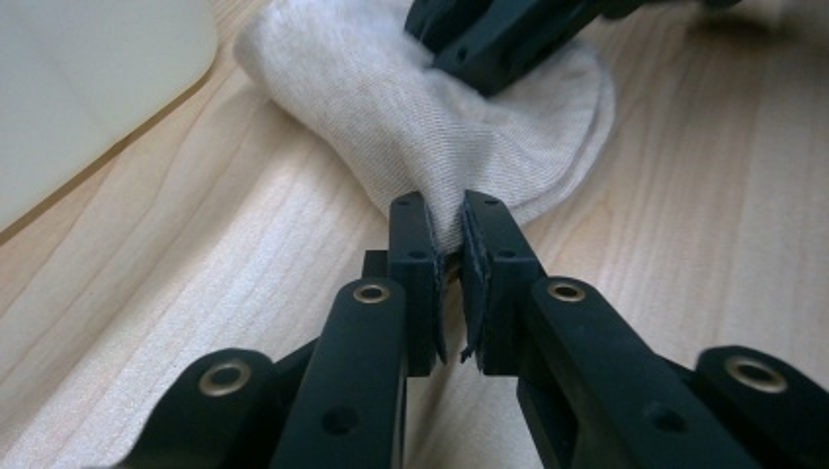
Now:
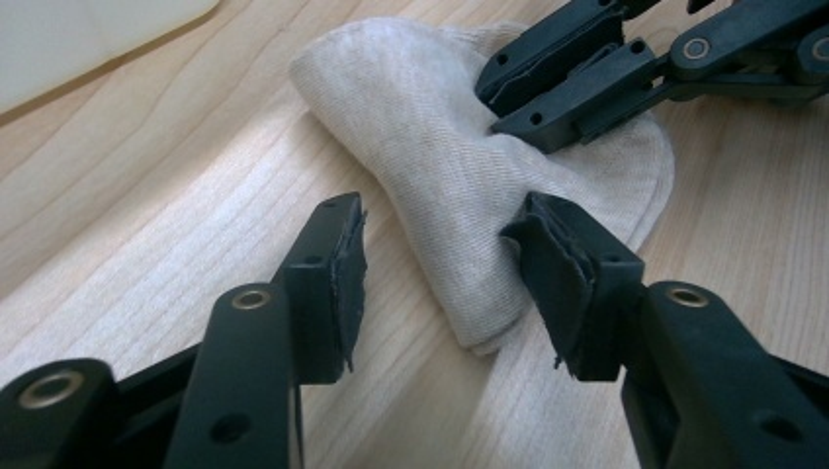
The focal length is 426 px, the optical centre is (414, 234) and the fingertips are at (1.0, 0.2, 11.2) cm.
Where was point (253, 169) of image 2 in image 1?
[264, 233]
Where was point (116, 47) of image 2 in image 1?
[119, 130]
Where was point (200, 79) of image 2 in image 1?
[203, 146]
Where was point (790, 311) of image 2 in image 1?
out of view
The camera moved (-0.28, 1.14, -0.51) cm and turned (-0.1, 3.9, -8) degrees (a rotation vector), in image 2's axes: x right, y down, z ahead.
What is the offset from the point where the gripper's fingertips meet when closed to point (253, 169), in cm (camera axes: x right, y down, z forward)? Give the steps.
Match in image 1: (264, 233)
Lens distortion: small
With the camera's turn undone = (264, 233) rotated by (0.1, -3.9, 8) degrees = (232, 209)
Disparity in y = 209 - 169 = 40 px
Pixels from centre = 209 - 234 = -25 px
Depth = (focal length * move down - pixels from centre * move ahead) / disparity = (426 * 1.14 - (-25) * (-0.51)) / 40 = (485.64 - 12.75) / 40 = 472.89 / 40 = 11.8 cm
Right of the camera = (x - centre x) * depth / focal length = (253 - 414) * 11.8 / 426 = -4.5 cm
Down from the camera = (y - centre y) * depth / focal length = (169 - 234) * 11.8 / 426 = -1.8 cm
From the fingertips = (right, down, depth) - fingertips = (-4.5, -1.8, 11.8) - (1.0, 0.2, 11.2) = (-5.5, -2.0, 0.6) cm
Between the fingers? no
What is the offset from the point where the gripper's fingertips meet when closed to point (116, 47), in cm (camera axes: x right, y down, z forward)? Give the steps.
Match in image 1: (119, 130)
Lens distortion: small
With the camera's turn undone = (119, 130) rotated by (0.1, -3.9, 8) degrees = (93, 80)
Disparity in y = 80 - 47 = 33 px
Pixels from centre = 80 - 234 = -154 px
Depth = (focal length * move down - pixels from centre * move ahead) / disparity = (426 * 1.14 - (-154) * (-0.51)) / 33 = (485.64 - 78.54) / 33 = 407.1 / 33 = 12.3 cm
Right of the camera = (x - centre x) * depth / focal length = (116 - 414) * 12.3 / 426 = -8.6 cm
Down from the camera = (y - centre y) * depth / focal length = (47 - 234) * 12.3 / 426 = -5.4 cm
From the fingertips = (right, down, depth) - fingertips = (-8.6, -5.4, 12.3) - (1.0, 0.2, 11.2) = (-9.6, -5.6, 1.1) cm
Between the fingers? no
